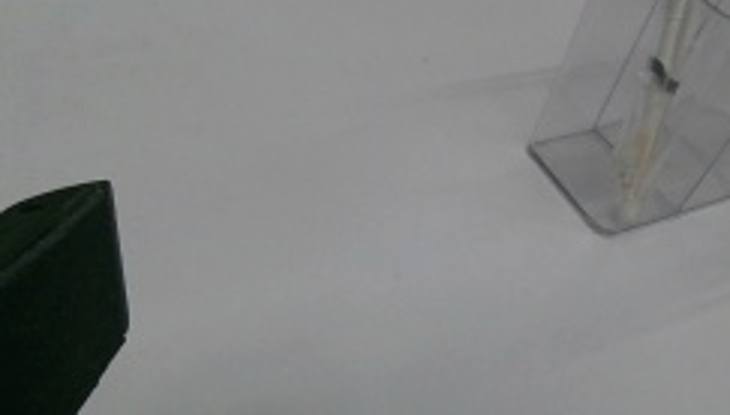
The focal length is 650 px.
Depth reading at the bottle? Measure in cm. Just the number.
Not in the image.

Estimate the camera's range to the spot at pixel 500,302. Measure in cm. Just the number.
23.3

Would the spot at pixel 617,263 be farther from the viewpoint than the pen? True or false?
True.

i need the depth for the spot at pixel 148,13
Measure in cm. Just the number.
32.6

